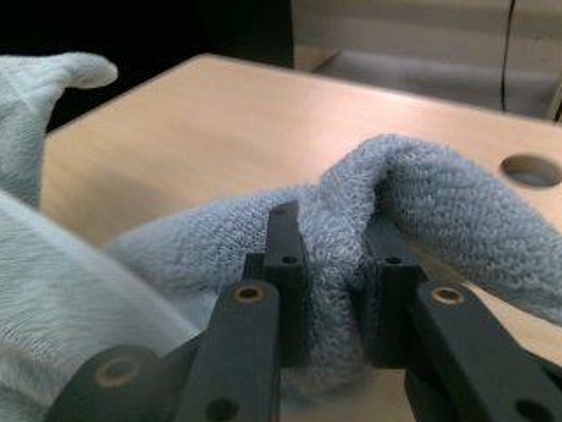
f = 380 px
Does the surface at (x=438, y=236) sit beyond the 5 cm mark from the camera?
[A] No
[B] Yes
B

